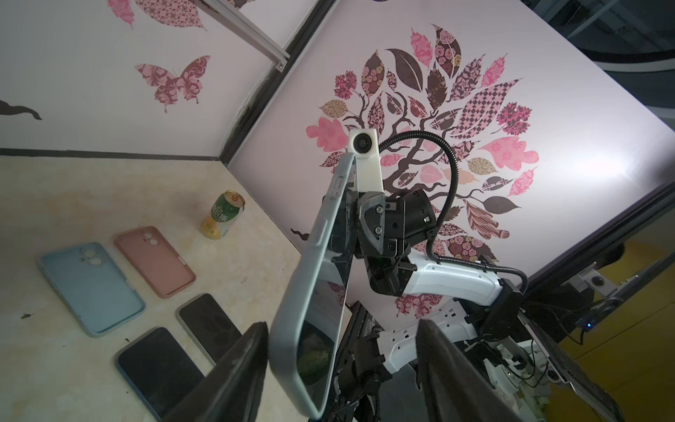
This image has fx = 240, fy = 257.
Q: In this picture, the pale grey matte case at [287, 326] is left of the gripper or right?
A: Left for the pale grey matte case at [287, 326].
